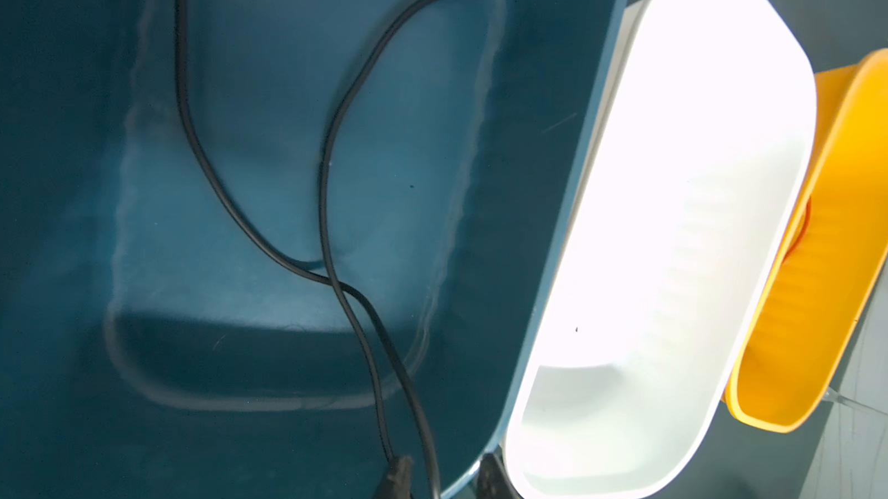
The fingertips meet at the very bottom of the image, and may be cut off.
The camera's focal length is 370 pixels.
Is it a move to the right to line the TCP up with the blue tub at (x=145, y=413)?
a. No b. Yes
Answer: a
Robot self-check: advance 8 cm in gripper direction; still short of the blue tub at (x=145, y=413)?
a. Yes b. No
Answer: b
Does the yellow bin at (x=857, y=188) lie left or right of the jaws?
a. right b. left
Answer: a
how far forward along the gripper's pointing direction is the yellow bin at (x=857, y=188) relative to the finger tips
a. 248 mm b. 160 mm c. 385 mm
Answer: a
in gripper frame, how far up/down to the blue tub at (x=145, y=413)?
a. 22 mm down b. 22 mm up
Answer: a
